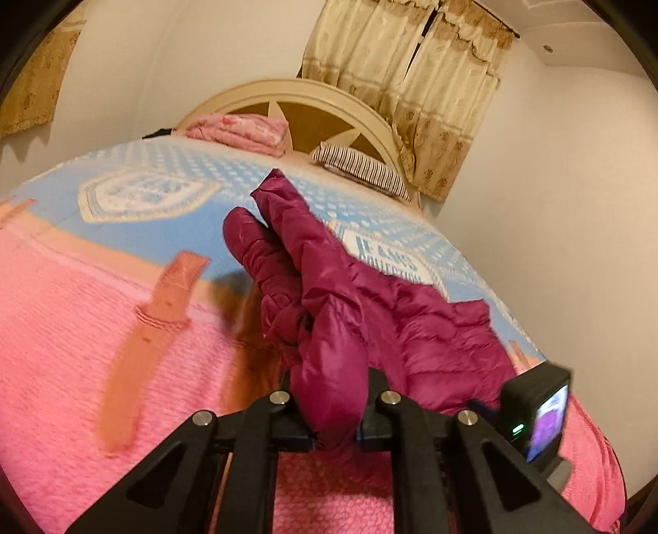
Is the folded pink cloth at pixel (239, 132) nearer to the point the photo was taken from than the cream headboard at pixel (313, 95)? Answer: yep
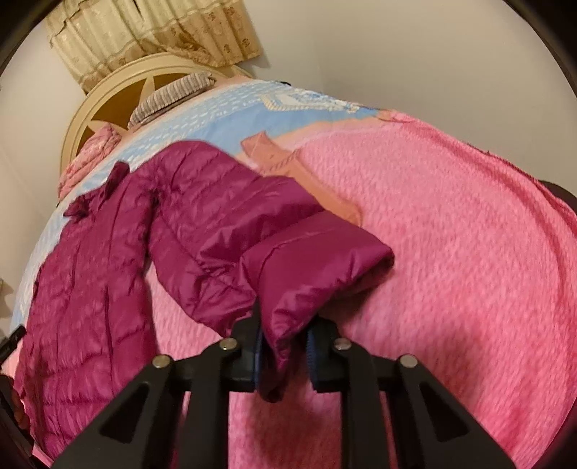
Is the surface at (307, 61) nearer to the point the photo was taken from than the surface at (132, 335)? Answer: nope
